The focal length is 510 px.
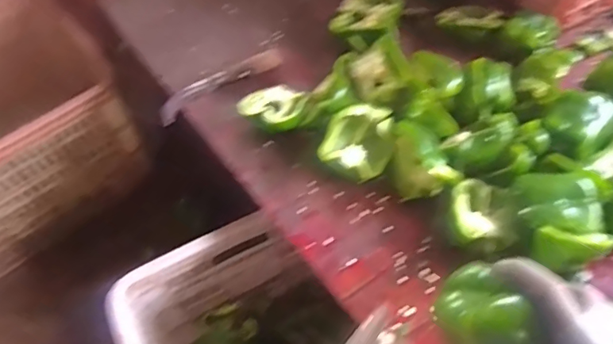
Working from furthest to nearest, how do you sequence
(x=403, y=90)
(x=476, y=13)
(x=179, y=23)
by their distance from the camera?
(x=179, y=23), (x=476, y=13), (x=403, y=90)

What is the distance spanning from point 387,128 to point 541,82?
20.6 cm

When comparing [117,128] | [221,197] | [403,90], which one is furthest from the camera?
[221,197]

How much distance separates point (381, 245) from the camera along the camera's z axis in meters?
0.597

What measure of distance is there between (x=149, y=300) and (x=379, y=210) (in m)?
0.355

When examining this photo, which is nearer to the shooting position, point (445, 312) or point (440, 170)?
point (445, 312)

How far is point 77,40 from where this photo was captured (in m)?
1.540

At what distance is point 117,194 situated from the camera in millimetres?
1232

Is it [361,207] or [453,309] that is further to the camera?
[361,207]

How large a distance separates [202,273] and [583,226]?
509mm

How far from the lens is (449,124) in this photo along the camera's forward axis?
0.652 metres

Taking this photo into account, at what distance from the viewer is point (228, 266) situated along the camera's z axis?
2.557 ft

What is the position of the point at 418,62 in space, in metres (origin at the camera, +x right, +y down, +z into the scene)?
(0.150, -0.148, 0.684)

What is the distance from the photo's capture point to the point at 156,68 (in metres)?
0.806

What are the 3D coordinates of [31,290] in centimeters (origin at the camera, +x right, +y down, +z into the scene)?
(-58.6, 25.3, 108.3)

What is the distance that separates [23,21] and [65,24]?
144mm

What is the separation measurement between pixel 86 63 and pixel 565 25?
4.496 ft

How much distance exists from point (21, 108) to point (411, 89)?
1422 millimetres

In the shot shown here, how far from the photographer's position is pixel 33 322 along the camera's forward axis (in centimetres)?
105.1

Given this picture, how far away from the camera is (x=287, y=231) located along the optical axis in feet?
2.035

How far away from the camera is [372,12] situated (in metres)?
0.756

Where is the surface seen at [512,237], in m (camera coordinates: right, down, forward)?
(0.223, 0.071, 0.550)
